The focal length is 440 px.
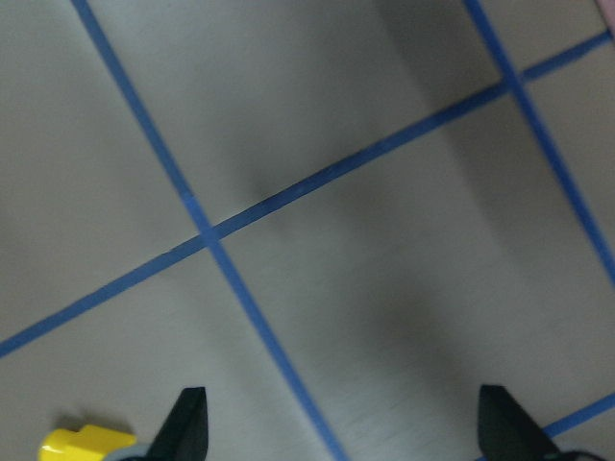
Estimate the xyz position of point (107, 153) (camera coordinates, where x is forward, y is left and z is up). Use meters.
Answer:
(0.301, 0.139, 0.052)

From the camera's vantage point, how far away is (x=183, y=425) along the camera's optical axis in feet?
0.394

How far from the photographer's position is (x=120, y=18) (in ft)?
0.964

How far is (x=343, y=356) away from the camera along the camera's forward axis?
316 mm

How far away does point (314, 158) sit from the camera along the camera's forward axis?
0.985 feet

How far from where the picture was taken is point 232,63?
295 millimetres

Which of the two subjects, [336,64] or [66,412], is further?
[66,412]

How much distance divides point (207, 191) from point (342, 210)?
0.094 m

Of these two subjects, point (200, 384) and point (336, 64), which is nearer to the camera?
point (336, 64)

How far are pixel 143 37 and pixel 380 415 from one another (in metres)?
0.308

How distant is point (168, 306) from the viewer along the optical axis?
0.313 metres

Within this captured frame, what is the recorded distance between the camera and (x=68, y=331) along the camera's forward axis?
315 mm

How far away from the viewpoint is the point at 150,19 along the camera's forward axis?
0.962 feet

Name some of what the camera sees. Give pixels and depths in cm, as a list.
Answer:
- yellow block [86, 444]: 30.7 cm

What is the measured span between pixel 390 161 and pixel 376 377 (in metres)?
0.153

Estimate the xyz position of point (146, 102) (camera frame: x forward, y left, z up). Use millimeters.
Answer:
(298, 111, 86)

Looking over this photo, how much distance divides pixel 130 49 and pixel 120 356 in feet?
0.699
